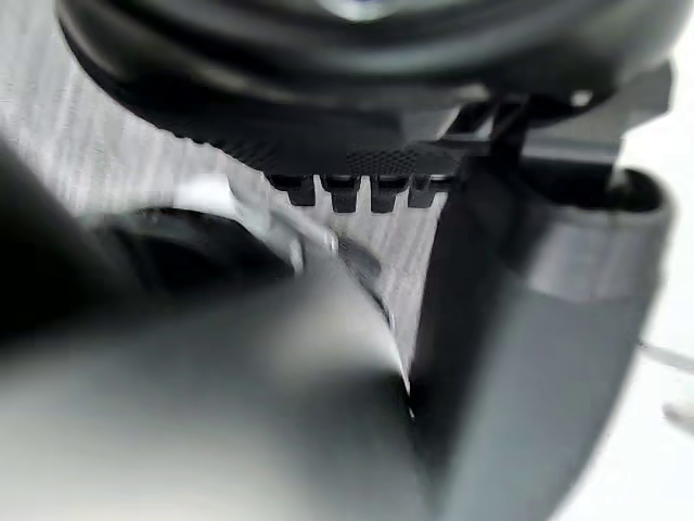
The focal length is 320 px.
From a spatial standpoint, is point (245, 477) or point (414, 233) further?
point (414, 233)

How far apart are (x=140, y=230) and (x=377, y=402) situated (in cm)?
10.1

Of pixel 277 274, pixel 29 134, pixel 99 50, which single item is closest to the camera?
pixel 99 50

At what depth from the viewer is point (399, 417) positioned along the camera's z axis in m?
0.07

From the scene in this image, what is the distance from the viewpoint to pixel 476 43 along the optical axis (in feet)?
0.13

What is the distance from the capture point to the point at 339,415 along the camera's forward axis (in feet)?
0.21

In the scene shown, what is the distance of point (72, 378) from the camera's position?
0.04 m

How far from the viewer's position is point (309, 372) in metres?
0.07

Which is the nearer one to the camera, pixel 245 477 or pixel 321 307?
pixel 245 477

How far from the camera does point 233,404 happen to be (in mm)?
54

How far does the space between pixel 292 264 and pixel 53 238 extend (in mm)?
57

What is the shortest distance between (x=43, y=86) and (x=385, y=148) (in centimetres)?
74.2

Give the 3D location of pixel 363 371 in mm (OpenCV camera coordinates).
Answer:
(1, 22, 74)

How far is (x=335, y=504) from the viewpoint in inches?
2.08

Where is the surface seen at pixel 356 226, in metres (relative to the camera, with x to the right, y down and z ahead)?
(-0.009, -0.090, 0.570)

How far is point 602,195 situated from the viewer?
0.05 meters

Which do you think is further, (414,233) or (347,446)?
(414,233)

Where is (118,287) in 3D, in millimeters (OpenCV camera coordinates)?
(-54, 2, 71)

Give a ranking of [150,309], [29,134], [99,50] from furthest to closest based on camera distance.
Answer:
[29,134] → [150,309] → [99,50]

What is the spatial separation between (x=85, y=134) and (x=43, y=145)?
0.07 meters

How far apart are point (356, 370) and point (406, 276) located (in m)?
0.54

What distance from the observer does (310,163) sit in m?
0.07

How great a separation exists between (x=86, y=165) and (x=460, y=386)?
2.289ft
